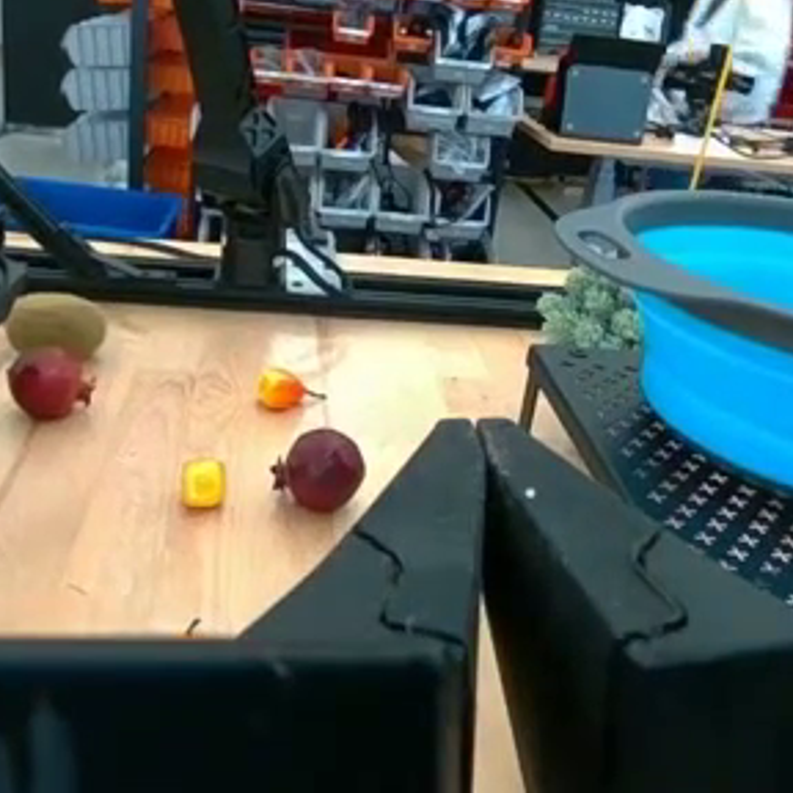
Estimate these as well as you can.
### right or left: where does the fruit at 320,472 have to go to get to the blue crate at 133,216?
Left

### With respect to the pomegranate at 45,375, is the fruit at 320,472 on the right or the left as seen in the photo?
Right

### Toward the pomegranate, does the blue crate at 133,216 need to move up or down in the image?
Down

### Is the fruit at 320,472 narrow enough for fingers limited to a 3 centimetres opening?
No

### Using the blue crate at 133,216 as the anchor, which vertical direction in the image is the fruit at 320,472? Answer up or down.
Down

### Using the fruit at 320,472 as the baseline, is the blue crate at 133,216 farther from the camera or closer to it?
Farther

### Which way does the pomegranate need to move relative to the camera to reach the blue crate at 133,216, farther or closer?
Farther

